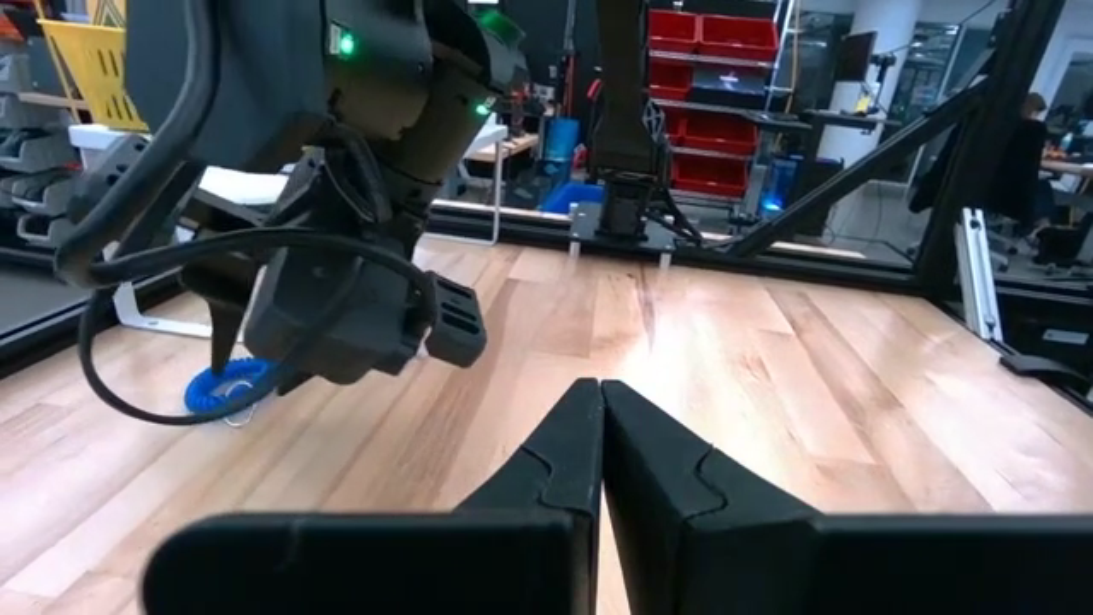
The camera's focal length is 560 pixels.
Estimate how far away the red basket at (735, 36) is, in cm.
366.2
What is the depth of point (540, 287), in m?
0.550
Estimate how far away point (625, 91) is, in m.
0.533
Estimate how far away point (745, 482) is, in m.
0.066
